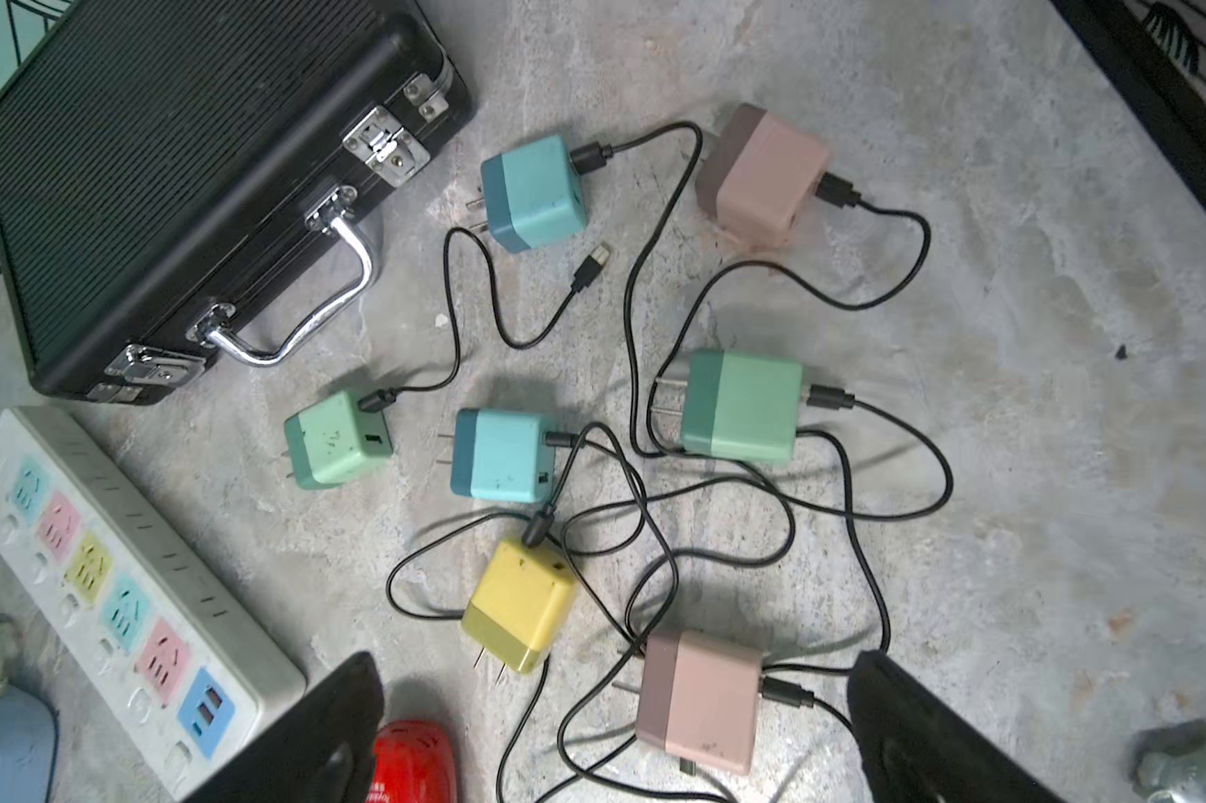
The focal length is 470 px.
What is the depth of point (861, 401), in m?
0.211
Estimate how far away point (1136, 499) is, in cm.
18.1
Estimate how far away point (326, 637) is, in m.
0.275
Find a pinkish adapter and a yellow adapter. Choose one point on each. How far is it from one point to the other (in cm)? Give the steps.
Pinkish adapter: pixel (700, 673), depth ≈ 19.1 cm
Yellow adapter: pixel (523, 595), depth ≈ 21.7 cm
Offset in the image plane ≈ 7.9 cm
Depth offset = 21.7 − 19.1 = 2.6 cm
Straight-line distance = √(offset in the image plane² + depth offset²) = √(7.9² + 2.6²) = 8.3 cm
